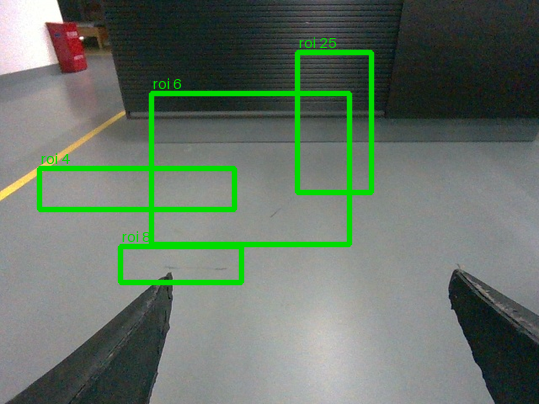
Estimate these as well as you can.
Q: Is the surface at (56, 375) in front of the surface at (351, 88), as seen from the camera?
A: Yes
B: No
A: A: Yes
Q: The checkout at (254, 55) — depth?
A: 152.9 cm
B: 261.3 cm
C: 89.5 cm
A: A: 152.9 cm
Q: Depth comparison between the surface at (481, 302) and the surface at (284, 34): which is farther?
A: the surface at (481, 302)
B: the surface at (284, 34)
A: B: the surface at (284, 34)
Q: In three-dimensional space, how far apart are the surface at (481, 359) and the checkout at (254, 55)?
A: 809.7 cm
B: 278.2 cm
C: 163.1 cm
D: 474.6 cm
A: C: 163.1 cm
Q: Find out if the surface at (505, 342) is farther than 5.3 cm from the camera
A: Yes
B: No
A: A: Yes
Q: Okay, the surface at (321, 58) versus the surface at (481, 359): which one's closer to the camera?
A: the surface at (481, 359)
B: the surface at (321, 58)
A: A: the surface at (481, 359)
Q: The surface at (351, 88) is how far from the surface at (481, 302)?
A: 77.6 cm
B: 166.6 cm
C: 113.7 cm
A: B: 166.6 cm
